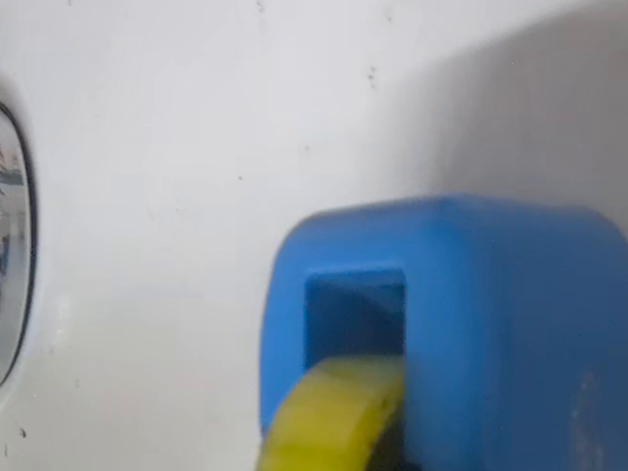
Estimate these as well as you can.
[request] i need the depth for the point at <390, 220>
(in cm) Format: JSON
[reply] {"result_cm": 10.2}
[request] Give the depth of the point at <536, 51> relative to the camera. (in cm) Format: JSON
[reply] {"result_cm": 14.0}
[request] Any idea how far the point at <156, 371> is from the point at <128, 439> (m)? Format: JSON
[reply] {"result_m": 0.032}
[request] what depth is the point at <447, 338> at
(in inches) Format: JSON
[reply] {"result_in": 3.5}
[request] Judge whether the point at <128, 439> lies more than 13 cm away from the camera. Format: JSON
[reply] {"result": true}
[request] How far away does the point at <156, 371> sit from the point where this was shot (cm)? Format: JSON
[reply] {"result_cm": 24.0}
